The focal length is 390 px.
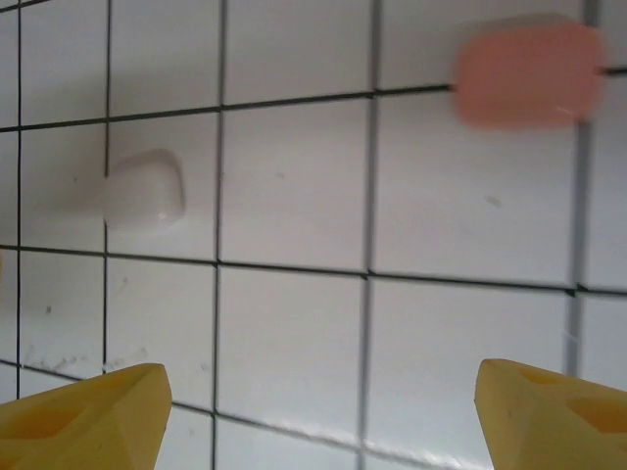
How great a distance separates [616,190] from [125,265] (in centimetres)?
29.7

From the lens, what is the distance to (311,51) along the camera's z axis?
225mm

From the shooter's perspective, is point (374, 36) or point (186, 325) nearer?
point (374, 36)

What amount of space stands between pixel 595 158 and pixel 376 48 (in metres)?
0.122

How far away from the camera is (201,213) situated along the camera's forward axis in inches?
10.05

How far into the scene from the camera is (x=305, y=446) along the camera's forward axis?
23.2 cm

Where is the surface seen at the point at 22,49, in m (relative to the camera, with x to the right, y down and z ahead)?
(-0.241, -0.157, 0.317)

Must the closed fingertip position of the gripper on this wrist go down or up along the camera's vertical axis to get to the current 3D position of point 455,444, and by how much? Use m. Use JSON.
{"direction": "down", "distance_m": 0.073}

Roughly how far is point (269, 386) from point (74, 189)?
213 mm

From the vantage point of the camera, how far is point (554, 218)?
7.18 inches

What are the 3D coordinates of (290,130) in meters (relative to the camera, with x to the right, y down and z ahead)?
(-0.014, -0.065, 0.231)

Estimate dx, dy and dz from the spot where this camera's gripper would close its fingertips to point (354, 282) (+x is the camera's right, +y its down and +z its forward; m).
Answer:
(0.021, -0.010, 0.126)

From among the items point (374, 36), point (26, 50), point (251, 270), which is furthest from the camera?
point (26, 50)

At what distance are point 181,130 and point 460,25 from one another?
0.180 m

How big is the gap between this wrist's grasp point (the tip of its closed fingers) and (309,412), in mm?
154

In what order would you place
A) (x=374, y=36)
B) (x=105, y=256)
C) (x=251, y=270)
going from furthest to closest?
(x=105, y=256) → (x=251, y=270) → (x=374, y=36)

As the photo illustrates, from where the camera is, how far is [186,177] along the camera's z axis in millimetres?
259

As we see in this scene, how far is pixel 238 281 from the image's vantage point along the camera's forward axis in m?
0.246

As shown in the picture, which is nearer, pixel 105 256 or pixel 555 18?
pixel 555 18

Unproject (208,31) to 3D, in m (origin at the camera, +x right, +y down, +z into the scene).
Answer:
(-0.069, -0.135, 0.251)

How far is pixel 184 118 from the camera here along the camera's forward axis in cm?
25.9

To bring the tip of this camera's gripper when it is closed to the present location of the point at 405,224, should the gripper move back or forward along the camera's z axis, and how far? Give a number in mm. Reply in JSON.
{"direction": "forward", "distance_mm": 115}

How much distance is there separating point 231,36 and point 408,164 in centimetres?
14.1

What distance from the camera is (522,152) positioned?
187 millimetres

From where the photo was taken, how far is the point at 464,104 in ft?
0.607

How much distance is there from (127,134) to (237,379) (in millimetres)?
189
